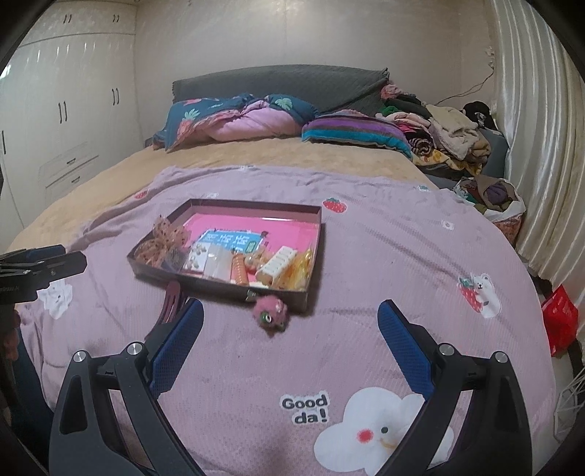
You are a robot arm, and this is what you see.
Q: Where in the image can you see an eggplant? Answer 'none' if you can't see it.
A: none
Q: Which one's further back, the spot at (395, 99) or the mauve cartoon blanket at (365, 256)? Answer in a sentence. Answer 'none' if you can't see it.
A: The spot at (395, 99) is further.
Q: Which one is closer to the lens, the spot at (143, 269) or the pink fuzzy ball ornament, in this image? Answer in a sentence. Answer 'none' if you can't see it.
A: The pink fuzzy ball ornament is closest.
